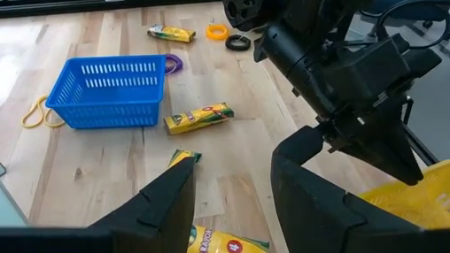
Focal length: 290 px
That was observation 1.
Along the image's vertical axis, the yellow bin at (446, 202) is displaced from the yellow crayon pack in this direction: down.
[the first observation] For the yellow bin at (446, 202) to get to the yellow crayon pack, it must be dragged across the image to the left.
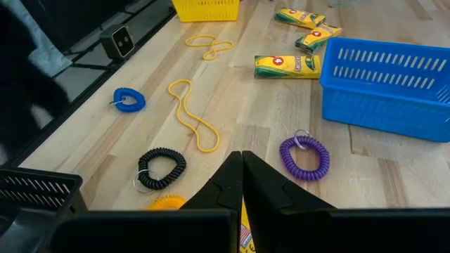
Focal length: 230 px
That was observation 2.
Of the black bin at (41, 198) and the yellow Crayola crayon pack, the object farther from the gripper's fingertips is the yellow Crayola crayon pack.
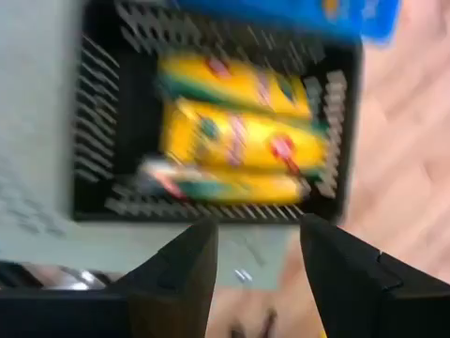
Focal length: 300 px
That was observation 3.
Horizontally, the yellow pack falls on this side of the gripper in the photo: left
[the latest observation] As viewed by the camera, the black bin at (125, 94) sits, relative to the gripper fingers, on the left.
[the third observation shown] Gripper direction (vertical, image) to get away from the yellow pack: down.
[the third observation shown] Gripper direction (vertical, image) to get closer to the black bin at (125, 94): up.
